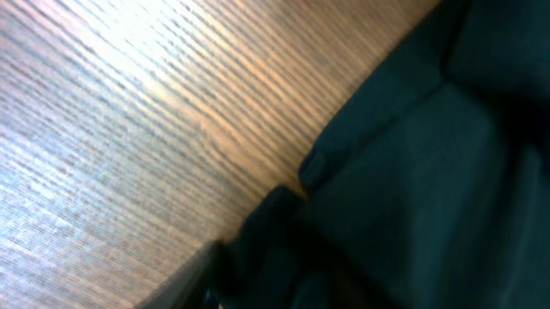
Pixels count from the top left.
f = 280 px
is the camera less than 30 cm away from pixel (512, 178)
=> yes
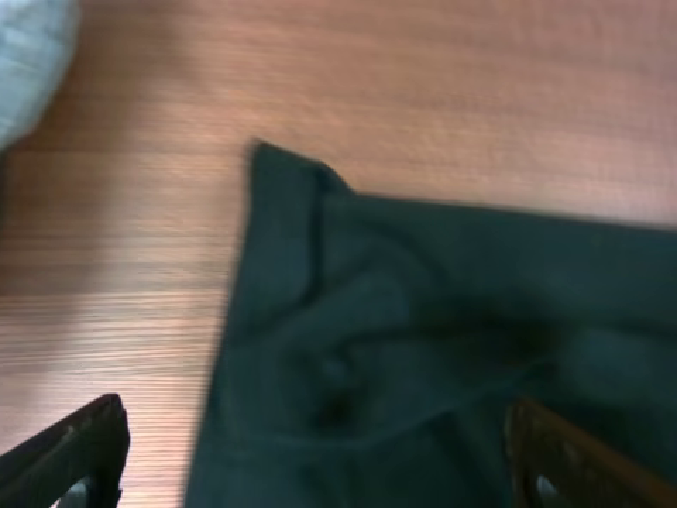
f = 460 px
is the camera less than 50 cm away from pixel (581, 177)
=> yes
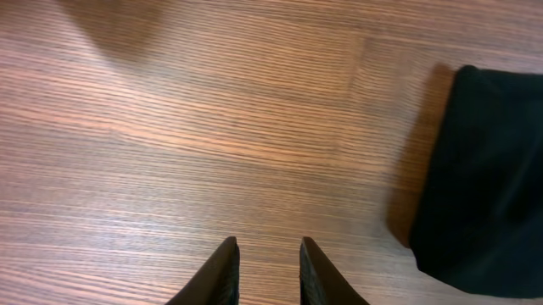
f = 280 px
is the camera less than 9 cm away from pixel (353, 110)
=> no
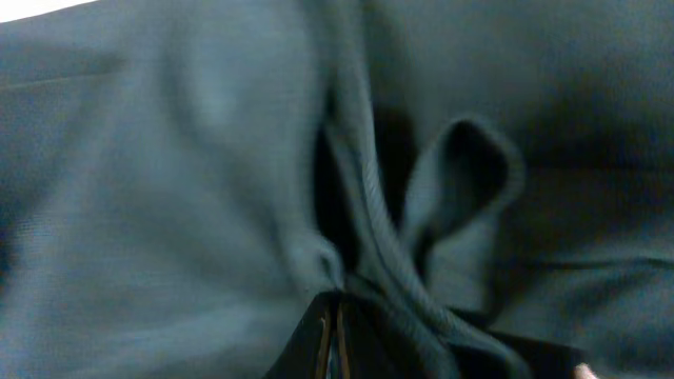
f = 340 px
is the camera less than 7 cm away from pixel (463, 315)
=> no
